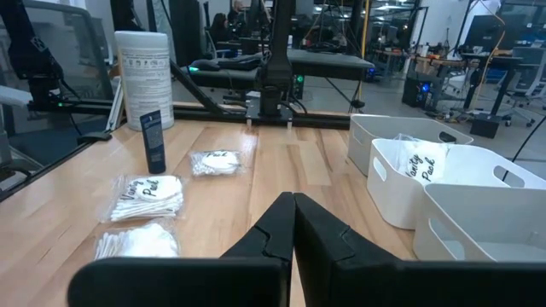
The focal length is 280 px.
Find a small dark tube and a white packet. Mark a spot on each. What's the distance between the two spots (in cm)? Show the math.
Small dark tube: at (150, 119), depth: about 43.0 cm
White packet: at (148, 195), depth: about 35.8 cm
Offset across the image: about 11.2 cm
Depth offset = 43.0 - 35.8 = 7.2 cm
Straight-line distance = sqrt(offset across the image^2 + depth offset^2) = sqrt(11.2^2 + 7.2^2) = 13.3 cm
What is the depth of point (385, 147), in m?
0.44
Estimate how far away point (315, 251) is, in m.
0.07
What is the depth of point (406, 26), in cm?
446.4
